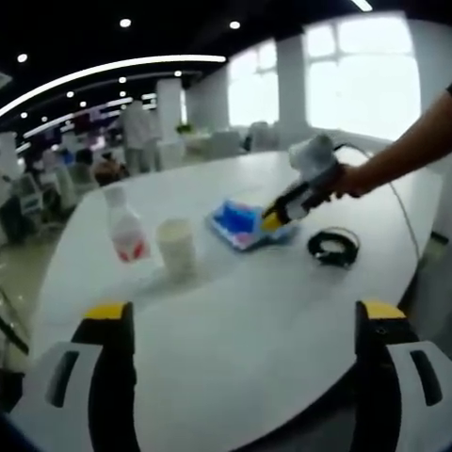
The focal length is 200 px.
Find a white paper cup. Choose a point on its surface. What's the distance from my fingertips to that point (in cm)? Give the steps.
Where the fingertips would meet: at (237, 298), depth: about 12.4 cm
White paper cup: at (177, 247), depth: about 29.2 cm
Forward = object depth - fingertip depth = 29.2 - 12.4 = 16.8 cm
Right of the fingertips: about -9.4 cm
Down from the fingertips: about -1.1 cm
Total distance = sqrt(forward^2 + right^2 + down^2) = sqrt(16.8^2 + (-9.4)^2 + (-1.1)^2) = 19.3 cm
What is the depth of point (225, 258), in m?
0.372
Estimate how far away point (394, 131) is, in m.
1.652
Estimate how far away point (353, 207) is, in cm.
54.7
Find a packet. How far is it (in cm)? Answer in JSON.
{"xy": [241, 220], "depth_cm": 43.2}
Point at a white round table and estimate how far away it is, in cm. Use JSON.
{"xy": [243, 330], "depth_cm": 23.6}
